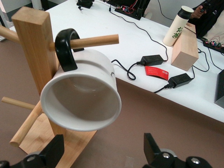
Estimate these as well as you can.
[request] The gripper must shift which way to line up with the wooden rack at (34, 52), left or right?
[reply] left
